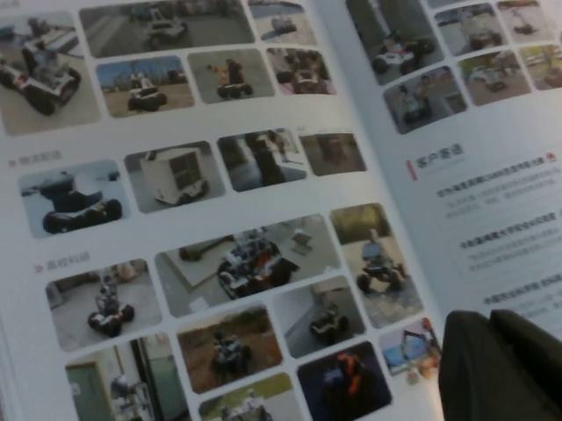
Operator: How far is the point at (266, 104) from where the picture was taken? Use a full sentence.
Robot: The point at (266, 104) has a depth from the camera of 27.3 centimeters.
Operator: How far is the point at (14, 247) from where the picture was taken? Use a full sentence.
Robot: The point at (14, 247) has a depth from the camera of 21.7 centimeters.
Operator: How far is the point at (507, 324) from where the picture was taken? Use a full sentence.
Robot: The point at (507, 324) has a depth from the camera of 10.3 centimeters.
